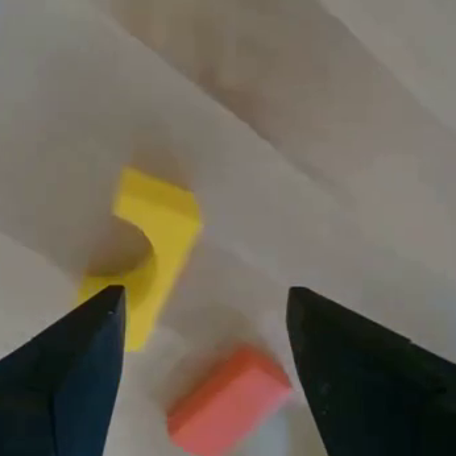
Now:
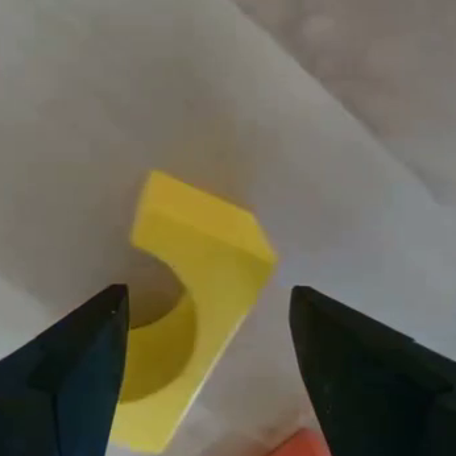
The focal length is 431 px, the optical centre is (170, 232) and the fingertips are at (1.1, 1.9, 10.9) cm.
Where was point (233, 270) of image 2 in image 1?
[182, 232]
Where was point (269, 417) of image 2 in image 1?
[216, 335]
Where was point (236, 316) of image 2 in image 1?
[182, 263]
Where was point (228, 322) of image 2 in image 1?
[177, 267]
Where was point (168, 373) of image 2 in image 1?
[141, 298]
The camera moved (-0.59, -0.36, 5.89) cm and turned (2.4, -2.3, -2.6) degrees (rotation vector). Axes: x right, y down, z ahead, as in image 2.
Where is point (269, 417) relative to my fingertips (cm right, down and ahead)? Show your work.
Same point in image 1: (216, 335)
Lens distortion: small
Corrected for the turn = (216, 335) rotated by (-2.4, 2.3, 2.6) degrees = (229, 357)
Shift in y = 357 - 417 = -60 px
Pixels from centre = 357 - 232 = 125 px
Depth = (focal length × move down - pixels from centre × move ahead) / shift = (431 × (-0.36) - 125 × 5.89) / (-60) = (-155.16 - 736.25) / (-60) = -891.41 / (-60) = 14.9 cm
Right of the camera = (x - centre x) × depth / focal length = (269 - 170) × 14.9 / 431 = 3.4 cm
Down from the camera = (y - centre y) × depth / focal length = (417 - 232) × 14.9 / 431 = 6.4 cm
Offset = (right, down, depth) - fingertips = (3.4, 6.4, 14.9) - (1.1, 1.9, 10.9) = (2.3, 4.5, 4.0) cm
Between the fingers? no
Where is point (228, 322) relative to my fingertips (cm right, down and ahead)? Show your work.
Same point in image 1: (177, 267)
Lens distortion: small
Corrected for the turn = (177, 267) rotated by (-2.4, 2.3, 2.6) degrees = (192, 286)
Shift in x = 192 - 228 = -36 px
Pixels from centre = 192 - 170 = 22 px
Depth = (focal length × move right - pixels from centre × move ahead) / shift = (431 × (-0.59) - 22 × 5.89) / (-36) = (-254.29 - 129.58) / (-36) = -383.87 / (-36) = 10.7 cm
Right of the camera = (x - centre x) × depth / focal length = (228 - 170) × 10.7 / 431 = 1.4 cm
Down from the camera = (y - centre y) × depth / focal length = (322 - 232) × 10.7 / 431 = 2.2 cm
Offset = (right, down, depth) - fingertips = (1.4, 2.2, 10.7) - (1.1, 1.9, 10.9) = (0.3, 0.3, -0.2) cm
Between the fingers? yes
